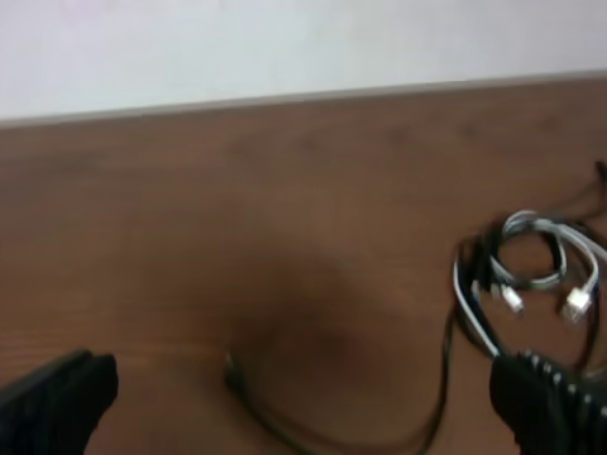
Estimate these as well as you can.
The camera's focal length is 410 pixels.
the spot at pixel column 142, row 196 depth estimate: 452mm.
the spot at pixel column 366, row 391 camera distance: 321mm.
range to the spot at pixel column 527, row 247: 402mm.
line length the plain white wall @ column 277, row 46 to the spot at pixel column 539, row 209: 356mm.
